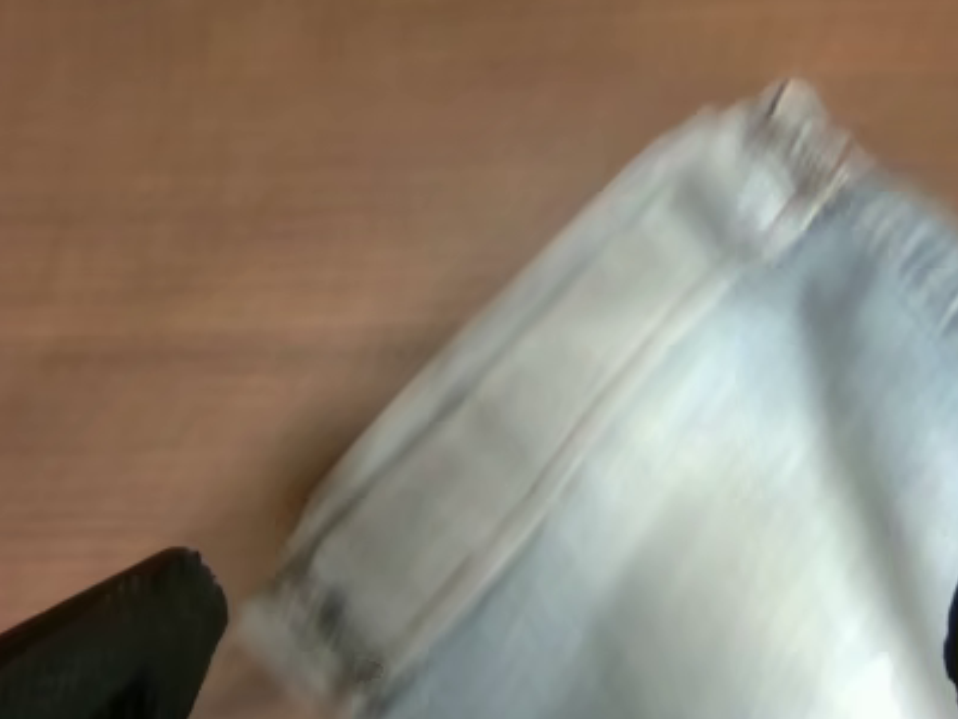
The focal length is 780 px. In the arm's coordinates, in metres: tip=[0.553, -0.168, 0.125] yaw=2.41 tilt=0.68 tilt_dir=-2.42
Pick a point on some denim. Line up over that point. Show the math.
Denim: pixel (643, 530)
Where the gripper would land: (538, 534)
Gap right in the picture ≈ 0.029 m
Gap up in the picture ≈ 0.001 m
Picture right, in the arm's axes = (cos(yaw), sin(yaw)) = (cos(2.41), sin(2.41)) = (-0.744, 0.668)
Picture up, in the arm's axes = (-sin(yaw), cos(yaw)) = (-0.668, -0.744)
Move = gap right * picture right + gap up * picture up = 0.029 * (-0.744, 0.668) + 0.001 * (-0.668, -0.744) = (-0.022, 0.019) m
Goal = tip + move = (0.553, -0.168) + (-0.022, 0.019) = (0.531, -0.149) m
Length of the move = sqrt((-0.022)^2 + 0.019^2) = 0.029 m
Lined up already (within 0.02 m)? 0.029 >= 0.02, so no
